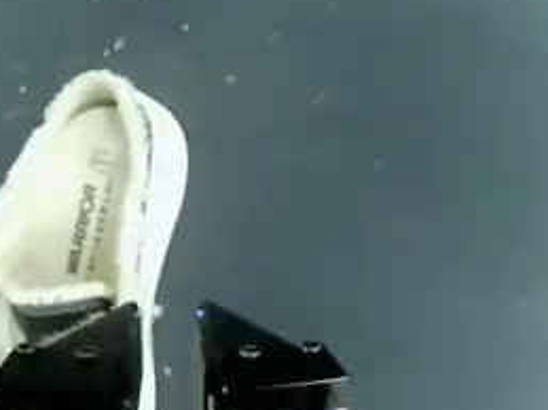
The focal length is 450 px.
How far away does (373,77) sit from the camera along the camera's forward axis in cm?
24.4

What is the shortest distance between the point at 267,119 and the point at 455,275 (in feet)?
0.461

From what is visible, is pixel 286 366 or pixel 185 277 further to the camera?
pixel 185 277

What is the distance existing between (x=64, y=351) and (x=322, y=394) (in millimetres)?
54

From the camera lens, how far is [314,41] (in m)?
0.245

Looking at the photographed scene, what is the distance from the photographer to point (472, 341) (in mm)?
240

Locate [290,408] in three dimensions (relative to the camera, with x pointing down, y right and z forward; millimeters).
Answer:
(41, 5, 85)

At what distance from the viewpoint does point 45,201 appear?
0.695ft

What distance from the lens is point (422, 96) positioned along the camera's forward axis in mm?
242

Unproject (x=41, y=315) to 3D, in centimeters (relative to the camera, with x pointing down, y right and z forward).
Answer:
(5.3, -10.2, 17.9)

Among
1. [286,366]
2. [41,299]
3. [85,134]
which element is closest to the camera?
[286,366]

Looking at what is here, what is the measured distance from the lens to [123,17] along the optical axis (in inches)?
9.84

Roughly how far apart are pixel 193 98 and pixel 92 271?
0.113 meters

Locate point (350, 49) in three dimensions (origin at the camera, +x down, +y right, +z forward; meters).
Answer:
(-0.087, 0.046, 0.244)

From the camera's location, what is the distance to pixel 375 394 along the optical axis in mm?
242

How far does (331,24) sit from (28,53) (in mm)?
198

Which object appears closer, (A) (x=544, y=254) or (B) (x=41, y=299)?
(B) (x=41, y=299)

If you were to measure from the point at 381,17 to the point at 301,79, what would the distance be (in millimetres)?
63

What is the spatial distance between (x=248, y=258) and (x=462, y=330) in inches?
5.29

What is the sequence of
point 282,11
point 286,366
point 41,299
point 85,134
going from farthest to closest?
point 282,11 > point 85,134 > point 41,299 > point 286,366

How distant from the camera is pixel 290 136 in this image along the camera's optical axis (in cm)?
24.5

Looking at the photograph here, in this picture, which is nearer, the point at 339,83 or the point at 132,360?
the point at 132,360

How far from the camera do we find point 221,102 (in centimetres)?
24.7
